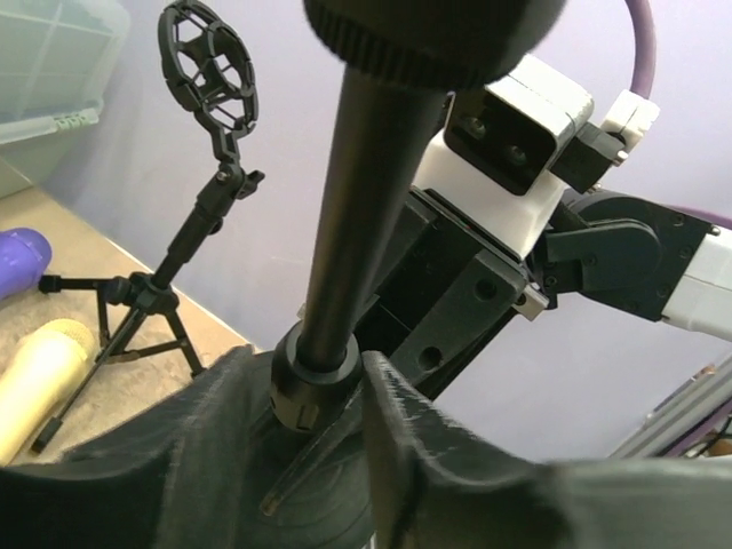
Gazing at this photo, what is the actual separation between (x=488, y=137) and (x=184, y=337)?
0.31 metres

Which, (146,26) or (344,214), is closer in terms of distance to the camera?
(344,214)

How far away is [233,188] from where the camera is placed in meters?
0.33

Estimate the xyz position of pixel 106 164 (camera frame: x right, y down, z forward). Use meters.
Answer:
(-0.311, -0.132, 0.568)

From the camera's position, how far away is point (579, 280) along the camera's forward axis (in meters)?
0.27

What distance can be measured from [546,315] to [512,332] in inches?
1.74

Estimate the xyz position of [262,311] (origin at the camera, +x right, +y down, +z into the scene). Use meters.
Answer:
(-0.133, 0.047, 0.621)

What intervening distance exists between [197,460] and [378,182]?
0.05 metres

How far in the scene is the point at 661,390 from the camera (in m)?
0.64

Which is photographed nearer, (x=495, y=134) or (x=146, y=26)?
(x=495, y=134)

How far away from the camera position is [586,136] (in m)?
0.17

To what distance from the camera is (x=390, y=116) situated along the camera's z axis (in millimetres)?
66

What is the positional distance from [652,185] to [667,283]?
1.074 feet

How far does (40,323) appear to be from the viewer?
374 mm

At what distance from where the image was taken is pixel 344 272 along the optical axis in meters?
0.09

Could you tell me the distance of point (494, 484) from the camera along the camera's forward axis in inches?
1.66

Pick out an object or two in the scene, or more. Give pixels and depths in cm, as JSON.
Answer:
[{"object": "cream microphone", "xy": [17, 395], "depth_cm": 27.8}, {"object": "tripod mic holder", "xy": [223, 183], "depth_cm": 32.7}]

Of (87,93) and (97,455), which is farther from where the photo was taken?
(87,93)
